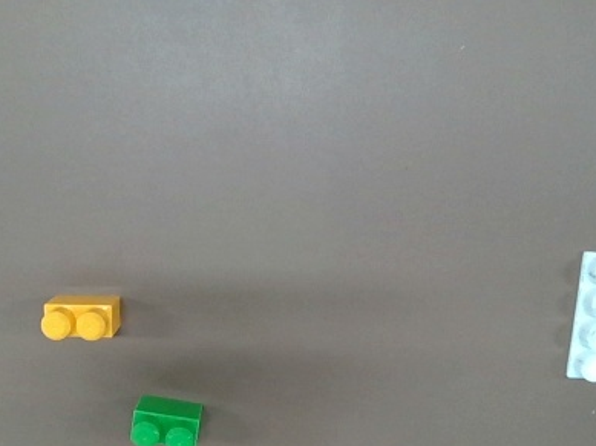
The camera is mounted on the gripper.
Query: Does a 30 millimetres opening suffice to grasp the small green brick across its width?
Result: No.
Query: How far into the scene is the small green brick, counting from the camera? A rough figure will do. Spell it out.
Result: Five hundred fifty millimetres.
